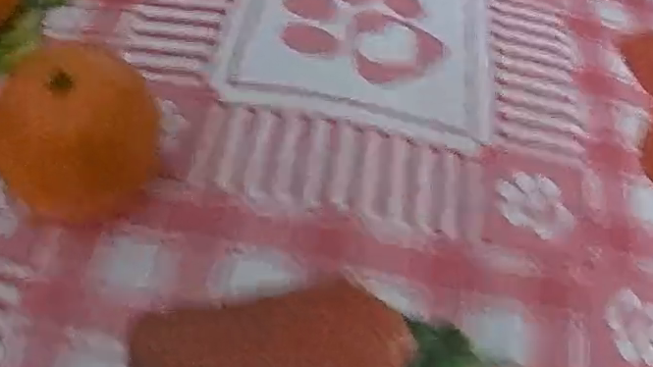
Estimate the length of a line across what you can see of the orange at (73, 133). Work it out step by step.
Physical size ~ 3.7 cm
Endpoints: (73, 43), (73, 222)
Size in the image = 222 - 43 = 179 px
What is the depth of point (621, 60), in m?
0.161
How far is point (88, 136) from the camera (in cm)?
11.3
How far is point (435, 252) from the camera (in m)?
0.130
